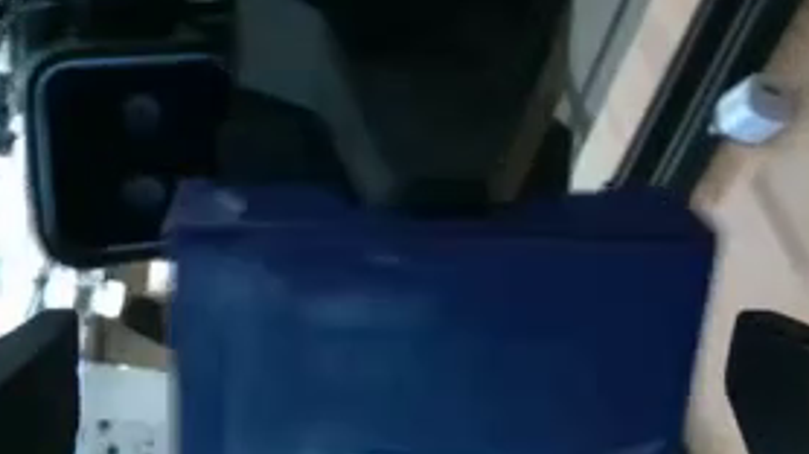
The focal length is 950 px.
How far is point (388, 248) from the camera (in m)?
0.106
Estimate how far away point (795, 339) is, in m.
0.095
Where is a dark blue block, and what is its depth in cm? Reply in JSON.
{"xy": [417, 350], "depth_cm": 10.9}
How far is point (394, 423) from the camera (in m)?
0.112
